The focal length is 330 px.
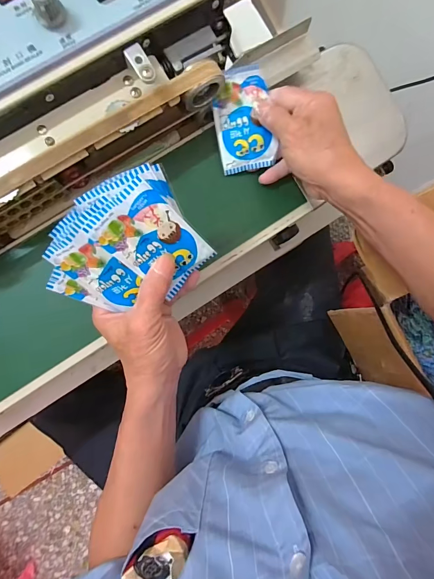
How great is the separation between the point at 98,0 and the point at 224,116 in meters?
0.149

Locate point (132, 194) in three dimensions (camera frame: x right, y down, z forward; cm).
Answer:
(-6.5, -7.3, 25.1)

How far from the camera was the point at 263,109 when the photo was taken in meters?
0.344

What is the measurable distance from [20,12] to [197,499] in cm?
42.9

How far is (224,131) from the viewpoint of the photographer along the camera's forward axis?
1.210 feet

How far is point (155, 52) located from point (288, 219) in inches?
8.78

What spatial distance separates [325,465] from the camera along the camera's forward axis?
247 millimetres

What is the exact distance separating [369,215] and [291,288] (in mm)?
297

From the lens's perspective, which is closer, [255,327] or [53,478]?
[255,327]

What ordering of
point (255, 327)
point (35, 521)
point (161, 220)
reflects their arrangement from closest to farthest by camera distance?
point (161, 220), point (255, 327), point (35, 521)

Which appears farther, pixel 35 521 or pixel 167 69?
pixel 35 521

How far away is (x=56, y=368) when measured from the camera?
1.258ft

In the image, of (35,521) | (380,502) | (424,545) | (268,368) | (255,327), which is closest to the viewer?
(424,545)

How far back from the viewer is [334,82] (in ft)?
1.337

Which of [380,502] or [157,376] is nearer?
[380,502]

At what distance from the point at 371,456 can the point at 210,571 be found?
0.131 metres

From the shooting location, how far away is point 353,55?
0.409 metres

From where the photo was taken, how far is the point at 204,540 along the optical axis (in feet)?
0.737

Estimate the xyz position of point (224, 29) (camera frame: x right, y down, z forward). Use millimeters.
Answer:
(8, -265, 332)

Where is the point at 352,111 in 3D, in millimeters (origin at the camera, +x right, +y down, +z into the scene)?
(171, -226, 413)

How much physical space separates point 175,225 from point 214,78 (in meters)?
0.168

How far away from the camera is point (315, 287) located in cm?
59.8

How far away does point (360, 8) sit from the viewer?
0.966 metres
